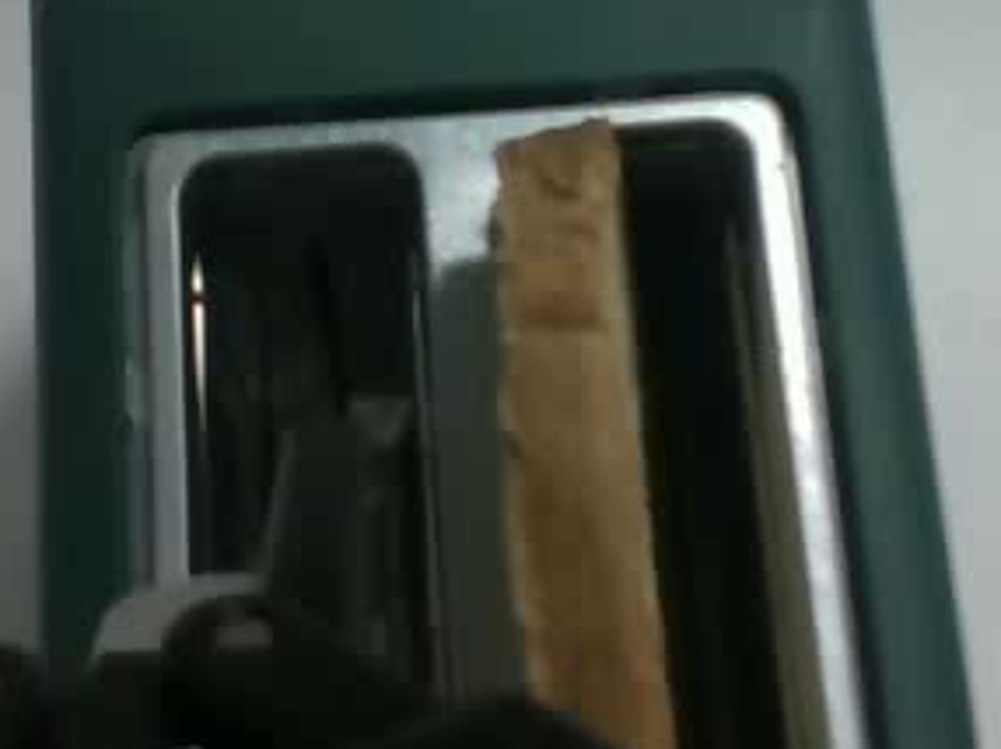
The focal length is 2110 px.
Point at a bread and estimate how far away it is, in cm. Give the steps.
Position in the image: (575, 449)
Opposite edges: (501, 462), (641, 449)
Size in pixels = √((641 − 501)² + (462 − 449)²) = 141 px
Real size ≈ 1.6 cm
Depth = focal length × real size ÷ size in pixels = 2110 × 1.6 ÷ 141 = 23.9 cm
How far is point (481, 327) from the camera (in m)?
0.299
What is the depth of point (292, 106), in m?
0.310
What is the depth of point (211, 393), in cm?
31.2
